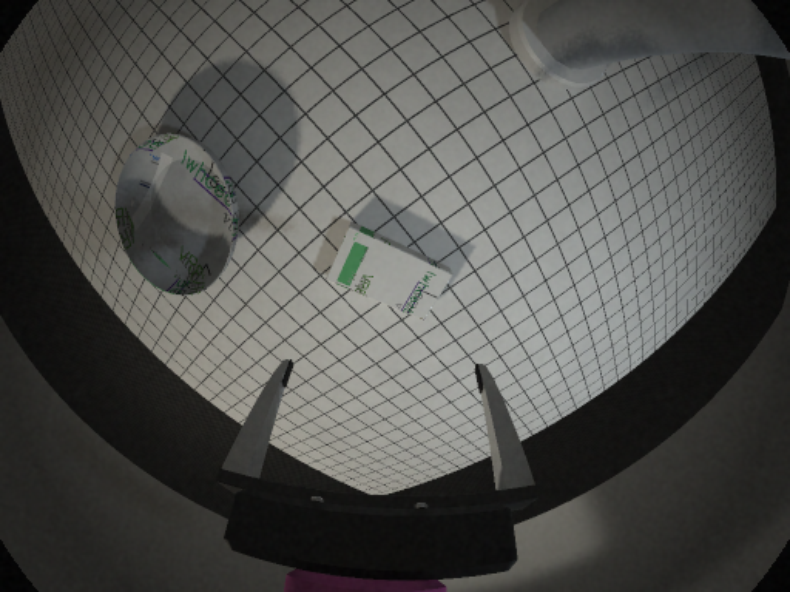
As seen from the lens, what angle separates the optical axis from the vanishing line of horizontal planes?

61 degrees

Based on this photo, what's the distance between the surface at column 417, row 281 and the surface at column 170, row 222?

24.0 centimetres

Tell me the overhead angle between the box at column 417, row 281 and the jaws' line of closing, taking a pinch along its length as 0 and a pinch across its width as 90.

27 degrees

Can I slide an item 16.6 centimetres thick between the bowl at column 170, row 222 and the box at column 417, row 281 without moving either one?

no

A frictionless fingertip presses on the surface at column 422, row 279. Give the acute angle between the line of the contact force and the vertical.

0 degrees

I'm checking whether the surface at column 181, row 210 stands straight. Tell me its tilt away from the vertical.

90 degrees

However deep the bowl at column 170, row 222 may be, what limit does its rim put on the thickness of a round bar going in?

14.0 centimetres

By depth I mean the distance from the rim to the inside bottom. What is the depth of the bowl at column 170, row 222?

3.2 centimetres

